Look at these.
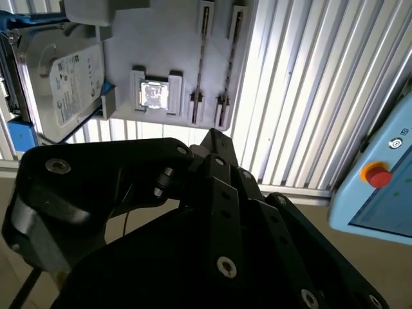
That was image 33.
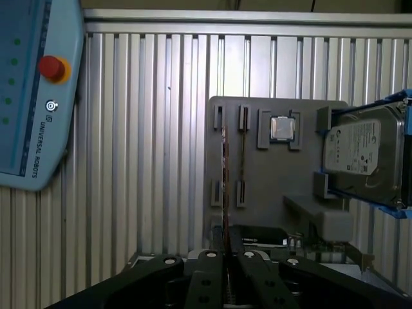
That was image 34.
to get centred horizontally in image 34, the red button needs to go right.
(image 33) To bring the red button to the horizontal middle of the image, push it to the left.
